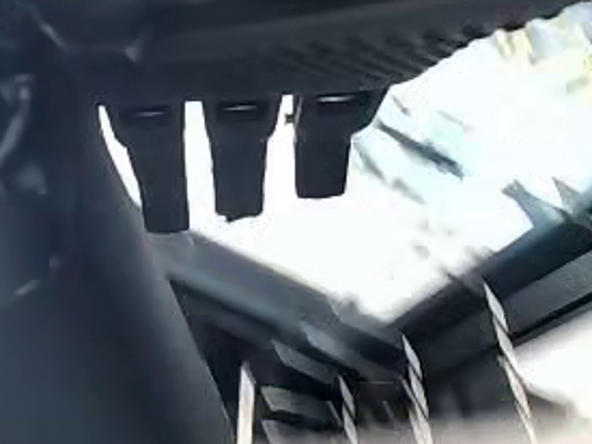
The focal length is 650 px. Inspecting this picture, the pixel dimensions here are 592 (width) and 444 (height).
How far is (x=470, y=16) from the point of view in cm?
5.9

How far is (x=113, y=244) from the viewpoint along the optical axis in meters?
0.057

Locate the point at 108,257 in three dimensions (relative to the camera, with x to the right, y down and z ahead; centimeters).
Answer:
(-1.7, 0.3, 5.7)

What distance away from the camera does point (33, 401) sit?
2.25 inches

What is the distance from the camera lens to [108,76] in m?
0.057

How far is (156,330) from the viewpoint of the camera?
0.208ft

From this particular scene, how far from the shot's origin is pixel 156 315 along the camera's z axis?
0.064 meters

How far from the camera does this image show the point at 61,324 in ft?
0.182

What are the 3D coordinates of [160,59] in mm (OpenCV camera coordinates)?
(-12, -14, 56)

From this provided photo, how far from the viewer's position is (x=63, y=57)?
5.3 centimetres

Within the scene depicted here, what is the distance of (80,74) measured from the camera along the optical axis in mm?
55

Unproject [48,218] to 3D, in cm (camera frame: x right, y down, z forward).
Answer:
(-2.1, 0.0, 5.2)
